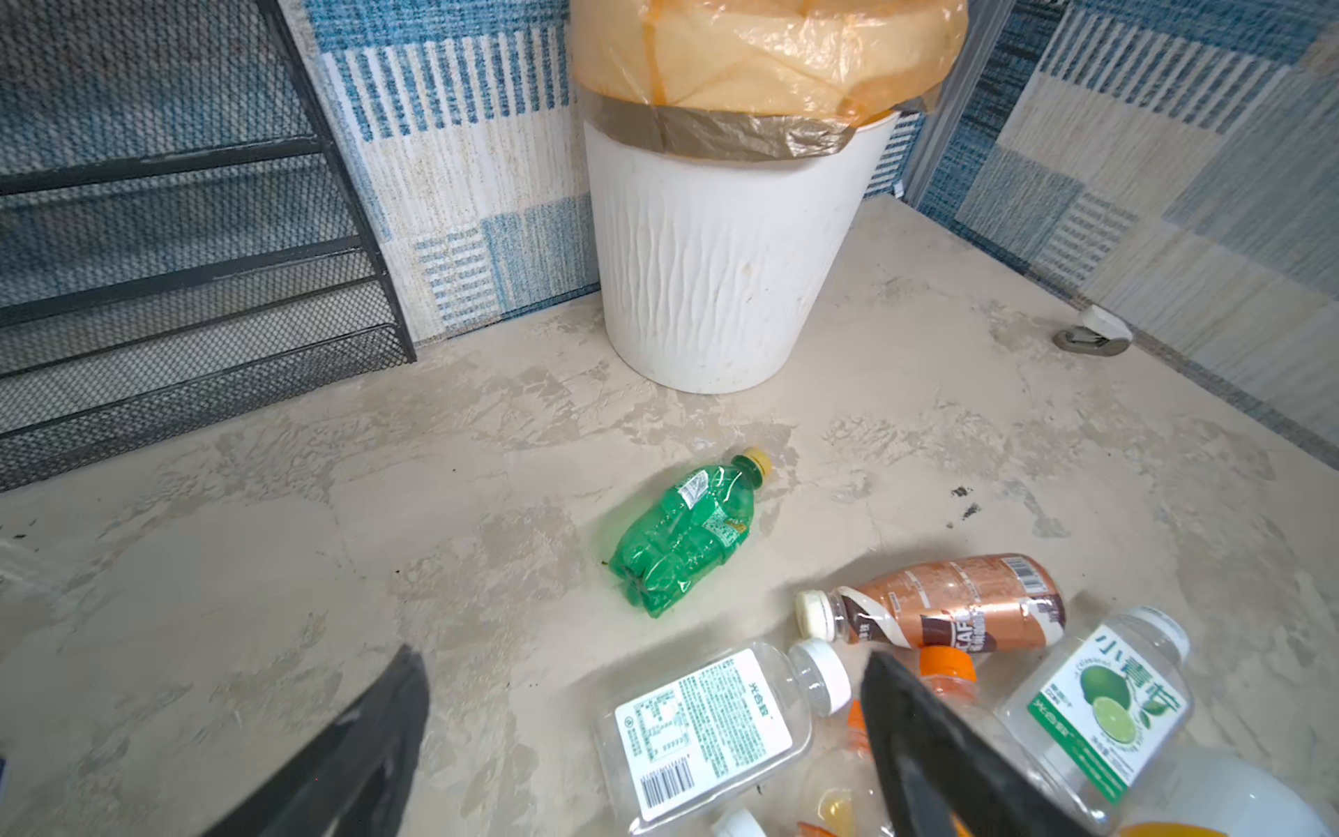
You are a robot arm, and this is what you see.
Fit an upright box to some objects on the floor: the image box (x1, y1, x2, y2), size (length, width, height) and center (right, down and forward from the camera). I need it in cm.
green plastic bottle: [609, 448, 772, 617]; [15.7, 5.6, 4.7]; [2.7, 7.8, 37.3] cm

